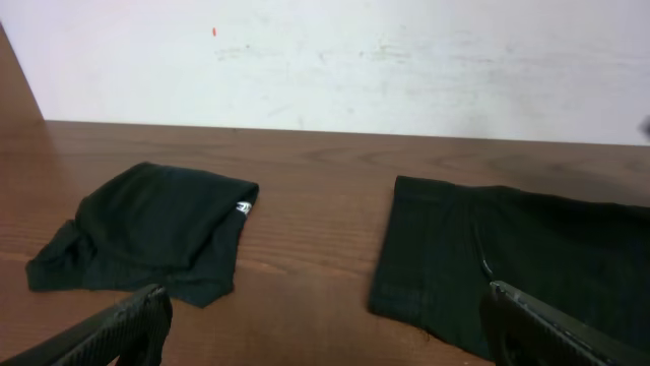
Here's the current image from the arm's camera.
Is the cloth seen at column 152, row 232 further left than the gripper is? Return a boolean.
true
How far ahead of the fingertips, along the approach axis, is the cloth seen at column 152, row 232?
7.9 inches
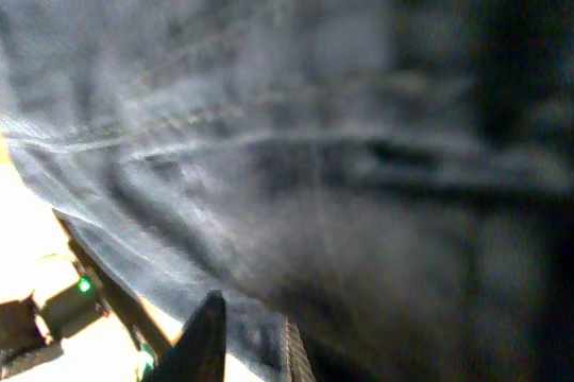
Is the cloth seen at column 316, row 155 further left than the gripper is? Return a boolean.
false
